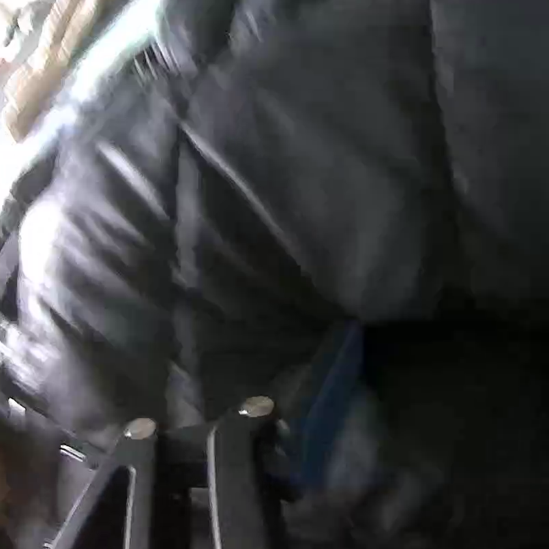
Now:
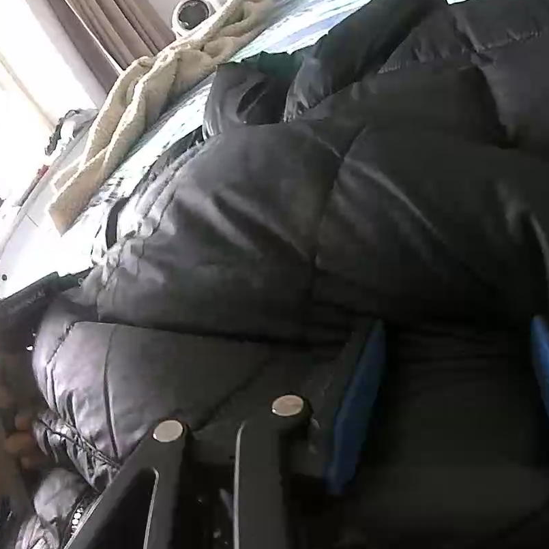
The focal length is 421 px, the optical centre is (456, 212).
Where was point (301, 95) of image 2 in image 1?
[250, 14]
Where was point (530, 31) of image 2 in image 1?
out of view
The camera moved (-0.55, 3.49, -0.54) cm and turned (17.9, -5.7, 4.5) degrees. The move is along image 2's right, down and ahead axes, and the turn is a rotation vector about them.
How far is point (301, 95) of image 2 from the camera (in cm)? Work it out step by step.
Match in image 1: (250, 14)
Lens distortion: too large to triangulate
Estimated depth ≈ 23.4 cm
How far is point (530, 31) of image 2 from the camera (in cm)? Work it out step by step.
Match in image 1: out of view, so can't triangulate
Estimated depth ≈ 19.0 cm
